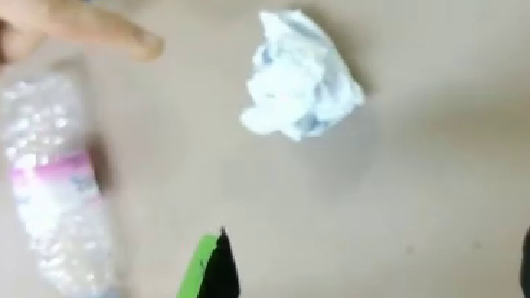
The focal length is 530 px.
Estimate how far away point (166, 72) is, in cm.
28.2
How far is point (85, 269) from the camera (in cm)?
29.2
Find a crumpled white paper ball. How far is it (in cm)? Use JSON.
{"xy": [298, 75], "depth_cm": 20.8}
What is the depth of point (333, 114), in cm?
23.1
